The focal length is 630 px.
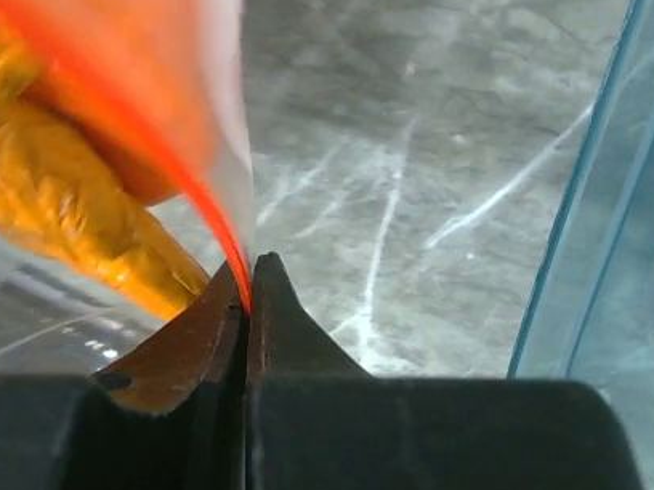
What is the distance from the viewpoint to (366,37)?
0.680ft

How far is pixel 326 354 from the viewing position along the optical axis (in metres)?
0.088

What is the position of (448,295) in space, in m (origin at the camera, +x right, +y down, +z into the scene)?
(0.045, 0.018, 0.243)

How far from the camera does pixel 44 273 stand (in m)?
0.316

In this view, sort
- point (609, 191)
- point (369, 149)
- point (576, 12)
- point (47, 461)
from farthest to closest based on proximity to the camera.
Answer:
point (369, 149)
point (609, 191)
point (576, 12)
point (47, 461)

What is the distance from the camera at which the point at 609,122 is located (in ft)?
0.642

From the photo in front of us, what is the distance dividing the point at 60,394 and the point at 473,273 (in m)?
0.213

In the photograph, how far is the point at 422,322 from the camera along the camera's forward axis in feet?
0.829

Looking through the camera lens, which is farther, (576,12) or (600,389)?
(600,389)

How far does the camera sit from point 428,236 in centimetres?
23.4

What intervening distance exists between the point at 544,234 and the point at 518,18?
0.239ft

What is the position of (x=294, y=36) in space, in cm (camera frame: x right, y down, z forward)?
(-1.1, -7.3, 21.5)

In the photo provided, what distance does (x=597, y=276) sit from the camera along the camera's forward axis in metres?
0.220

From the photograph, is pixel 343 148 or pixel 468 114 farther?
pixel 343 148

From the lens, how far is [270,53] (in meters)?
0.221

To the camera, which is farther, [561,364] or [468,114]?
[561,364]

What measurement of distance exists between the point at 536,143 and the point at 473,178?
2.4 cm

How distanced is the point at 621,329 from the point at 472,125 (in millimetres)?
87

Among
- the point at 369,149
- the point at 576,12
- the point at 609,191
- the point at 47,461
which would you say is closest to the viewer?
the point at 47,461

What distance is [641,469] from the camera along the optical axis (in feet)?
0.820

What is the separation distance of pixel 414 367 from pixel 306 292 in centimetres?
5.3

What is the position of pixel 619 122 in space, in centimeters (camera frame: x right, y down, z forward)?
(8.8, -3.7, 19.5)
